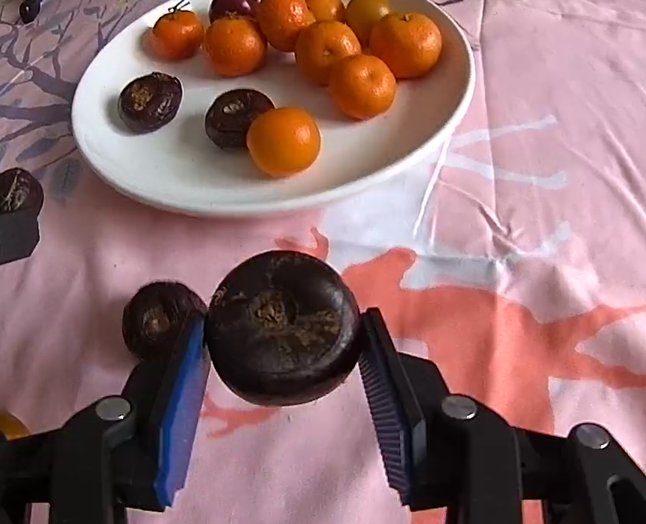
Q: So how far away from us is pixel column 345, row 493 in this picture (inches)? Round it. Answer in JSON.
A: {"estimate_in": 6}
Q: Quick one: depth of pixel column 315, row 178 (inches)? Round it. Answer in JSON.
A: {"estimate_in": 9}
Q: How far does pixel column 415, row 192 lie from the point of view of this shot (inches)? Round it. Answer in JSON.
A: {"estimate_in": 9}
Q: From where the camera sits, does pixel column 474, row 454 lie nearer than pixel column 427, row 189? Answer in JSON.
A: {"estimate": true}
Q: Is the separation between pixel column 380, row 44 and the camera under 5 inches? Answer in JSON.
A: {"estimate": false}
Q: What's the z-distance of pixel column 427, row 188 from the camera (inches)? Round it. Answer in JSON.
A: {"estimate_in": 9}
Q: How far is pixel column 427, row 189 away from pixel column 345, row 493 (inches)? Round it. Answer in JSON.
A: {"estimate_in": 6}
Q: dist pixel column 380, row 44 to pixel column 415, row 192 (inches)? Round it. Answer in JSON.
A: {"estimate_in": 4}
